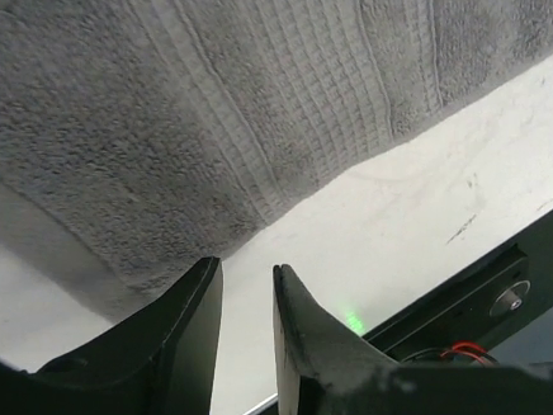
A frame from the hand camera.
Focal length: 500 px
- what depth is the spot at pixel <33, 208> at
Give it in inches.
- It's 4.9 inches away.
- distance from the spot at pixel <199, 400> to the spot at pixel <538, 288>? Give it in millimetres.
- Around 301 millimetres, point to point.
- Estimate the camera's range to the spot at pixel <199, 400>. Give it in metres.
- Roughly 0.108 metres.
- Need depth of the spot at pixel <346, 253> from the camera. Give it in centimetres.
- That's 20.4 centimetres.
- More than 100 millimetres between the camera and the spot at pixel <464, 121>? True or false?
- True
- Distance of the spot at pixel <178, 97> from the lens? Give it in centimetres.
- Around 12.5 centimetres.
